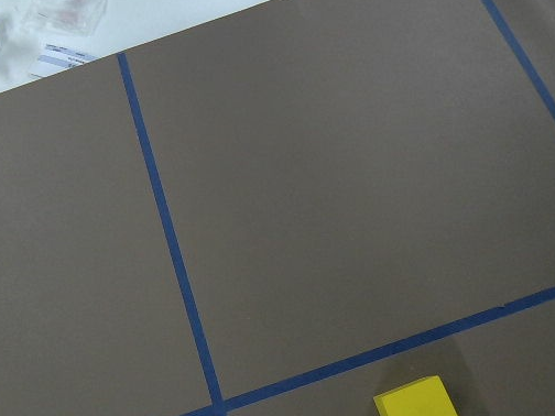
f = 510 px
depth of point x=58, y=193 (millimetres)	529
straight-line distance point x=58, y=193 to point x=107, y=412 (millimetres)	228
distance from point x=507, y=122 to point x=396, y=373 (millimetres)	272
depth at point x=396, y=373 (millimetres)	454
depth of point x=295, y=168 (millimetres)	522
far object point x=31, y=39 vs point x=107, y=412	point x=31, y=39
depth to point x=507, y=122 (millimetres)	525
